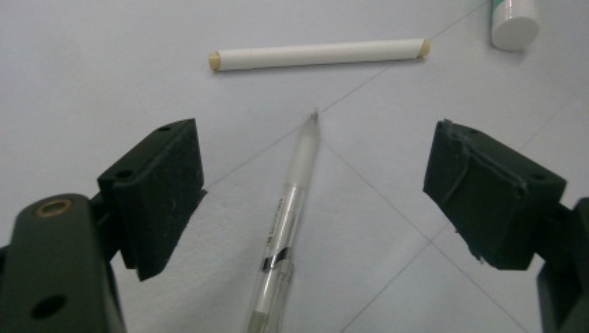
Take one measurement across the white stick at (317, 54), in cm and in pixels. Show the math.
True size ≈ 14.6 cm
Opposite edges: (209, 61), (429, 48)
Size in pixels = √((429 − 209)² + (61 − 48)²) = 220 px
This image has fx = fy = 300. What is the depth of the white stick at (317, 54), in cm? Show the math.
Depth = focal length × true size ÷ size in pixels = 300 × 14.6 ÷ 220 = 19.9 cm
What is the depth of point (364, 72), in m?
0.201
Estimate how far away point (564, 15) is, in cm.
22.8
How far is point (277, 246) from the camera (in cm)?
14.2
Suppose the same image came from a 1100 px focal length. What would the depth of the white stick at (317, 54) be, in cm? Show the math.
Depth = focal length × true size ÷ size in pixels = 1100 × 14.6 ÷ 220 = 73.0 cm
